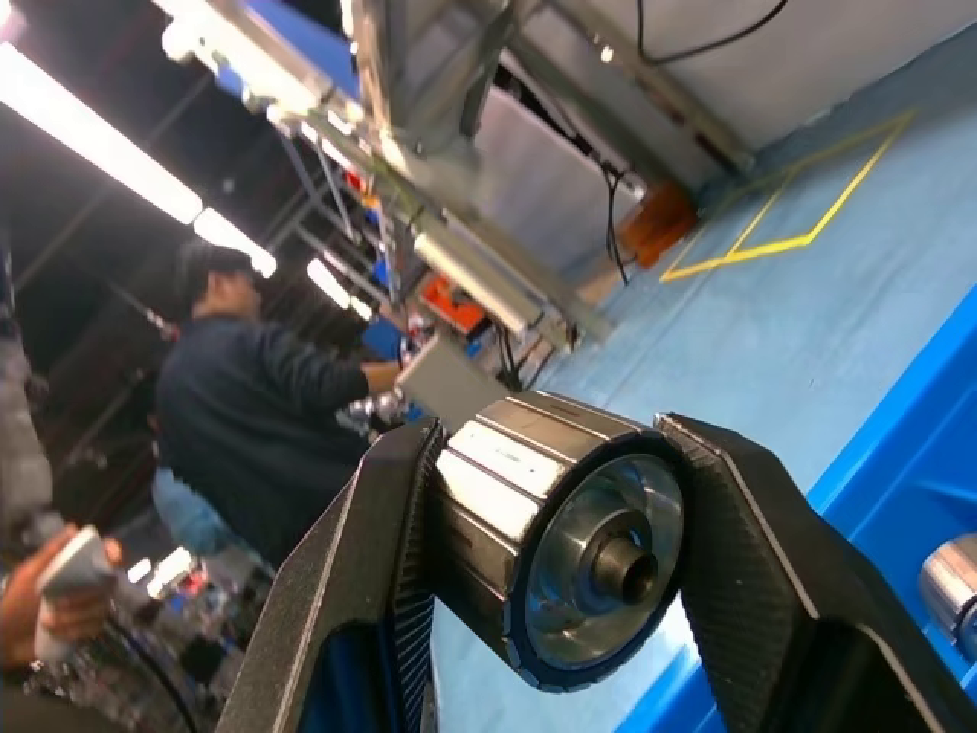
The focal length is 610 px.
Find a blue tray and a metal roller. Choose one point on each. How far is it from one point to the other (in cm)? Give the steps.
Blue tray: at (896, 492), depth ≈ 19.0 cm
Metal roller: at (554, 530), depth ≈ 7.4 cm
Difference across the image ≈ 12.4 cm
Depth difference = 19.0 - 7.4 = 11.6 cm
Total distance = sqrt(difference across the image^2 + depth difference^2) = sqrt(12.4^2 + 11.6^2) = 17.0 cm
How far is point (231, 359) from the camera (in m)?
1.31
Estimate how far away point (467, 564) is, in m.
0.08
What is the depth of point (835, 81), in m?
0.66
